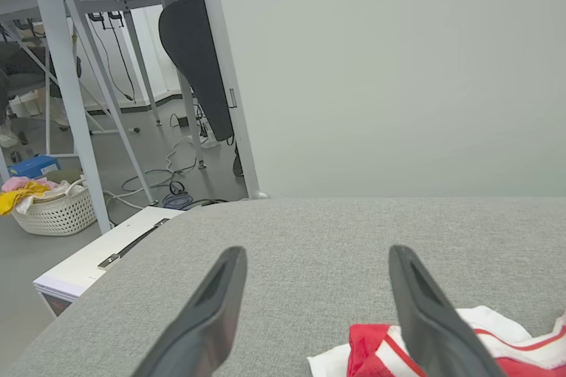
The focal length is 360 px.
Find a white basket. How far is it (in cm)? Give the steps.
Pixel: (57, 217)
Endpoints: (50, 199), (57, 235)
Span in the image = sqrt((57 - 50)^2 + (235 - 199)^2) = 37 px
Physical span ≈ 12.8 cm
Depth = focal length * physical span / span in the image = 360 * 12.8 / 37 = 124.5 cm
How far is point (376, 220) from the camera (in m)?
0.39
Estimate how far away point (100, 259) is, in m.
0.77
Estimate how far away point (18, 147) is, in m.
2.26
